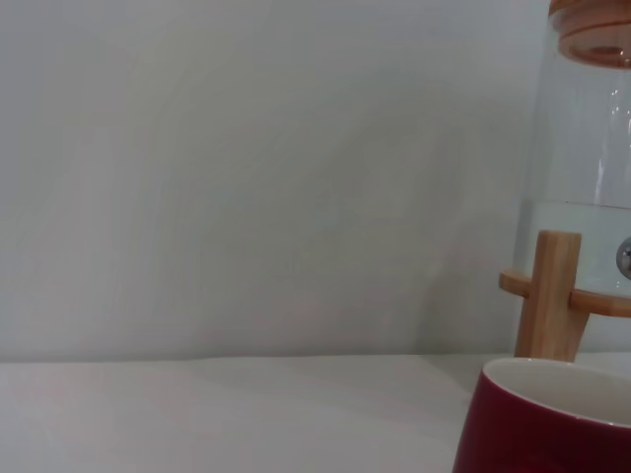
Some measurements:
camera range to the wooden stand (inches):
15.6
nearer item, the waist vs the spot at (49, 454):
not in view
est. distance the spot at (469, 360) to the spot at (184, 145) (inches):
13.2
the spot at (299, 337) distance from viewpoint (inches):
21.4
